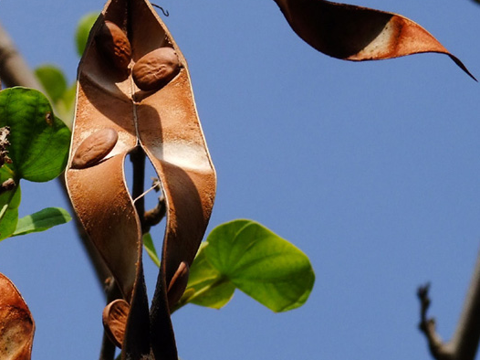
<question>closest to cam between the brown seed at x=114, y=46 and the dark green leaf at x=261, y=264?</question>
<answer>The brown seed.</answer>
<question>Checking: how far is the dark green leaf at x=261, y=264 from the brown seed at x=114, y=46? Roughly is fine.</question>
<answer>10 cm.</answer>
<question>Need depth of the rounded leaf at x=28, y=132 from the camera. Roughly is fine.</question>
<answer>33 cm.</answer>
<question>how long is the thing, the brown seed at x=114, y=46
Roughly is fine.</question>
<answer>1 cm.</answer>
